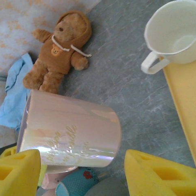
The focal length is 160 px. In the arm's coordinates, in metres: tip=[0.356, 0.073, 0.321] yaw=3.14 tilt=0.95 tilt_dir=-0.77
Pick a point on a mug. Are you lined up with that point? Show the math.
Mug: pixel (70, 130)
Going straight down, the gripper lands at: (194, 131)
Error right in the image ≈ -0.063 m
Error up in the image ≈ 0.010 m
Image right, in the arm's axes = (cos(yaw), sin(yaw)) = (cos(3.14), sin(3.14)) = (-1.000, 0.002)
Image up, in the arm's axes = (-sin(yaw), cos(yaw)) = (-0.002, -1.000)
Move = error right · image right + error up · image up = -0.063 · (-1.000, 0.002) + 0.010 · (-0.002, -1.000) = (0.063, -0.010) m
Target = tip + move = (0.356, 0.073) + (0.063, -0.010) = (0.419, 0.063) m
Length of the move = √(0.063² + (-0.010)²) = 0.064 m
Lined up (within 0.02 m)? 0.064 ≥ 0.02, so no
